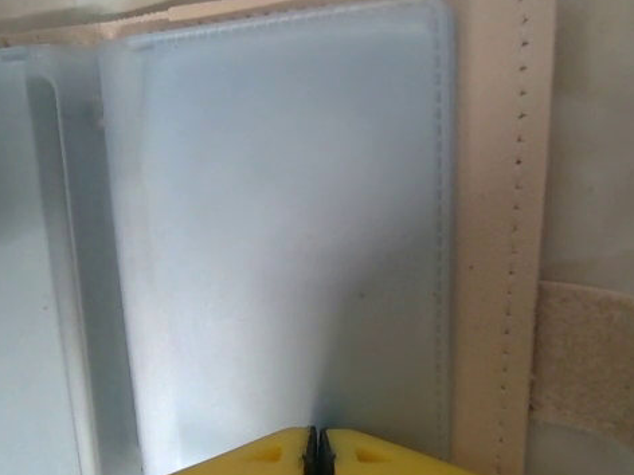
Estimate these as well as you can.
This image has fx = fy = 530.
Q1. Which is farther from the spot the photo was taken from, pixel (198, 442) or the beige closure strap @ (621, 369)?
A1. Pixel (198, 442)

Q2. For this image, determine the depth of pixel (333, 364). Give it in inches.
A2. 3.4 inches

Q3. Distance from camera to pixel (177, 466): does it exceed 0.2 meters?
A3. Nope

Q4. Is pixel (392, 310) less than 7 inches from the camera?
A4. Yep

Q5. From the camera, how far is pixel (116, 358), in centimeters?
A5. 10.6 centimeters

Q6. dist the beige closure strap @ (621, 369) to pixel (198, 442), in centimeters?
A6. 7.5 centimeters

